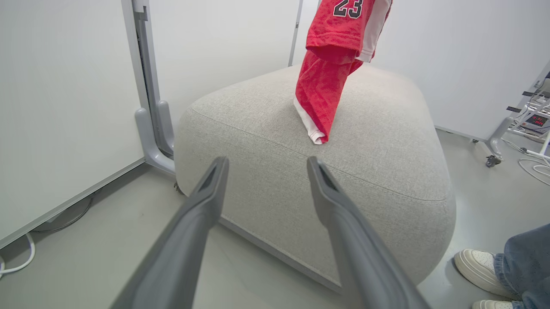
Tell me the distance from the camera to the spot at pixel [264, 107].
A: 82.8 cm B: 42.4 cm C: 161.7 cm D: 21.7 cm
B
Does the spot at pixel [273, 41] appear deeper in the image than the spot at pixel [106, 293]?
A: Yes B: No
A
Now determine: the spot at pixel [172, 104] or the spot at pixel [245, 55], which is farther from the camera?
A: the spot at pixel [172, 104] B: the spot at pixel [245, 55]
B
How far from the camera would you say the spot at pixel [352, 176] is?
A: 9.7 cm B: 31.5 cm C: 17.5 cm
B
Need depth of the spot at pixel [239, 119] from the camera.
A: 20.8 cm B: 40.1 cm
B
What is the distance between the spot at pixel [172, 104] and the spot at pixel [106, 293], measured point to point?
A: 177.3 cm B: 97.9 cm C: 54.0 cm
C
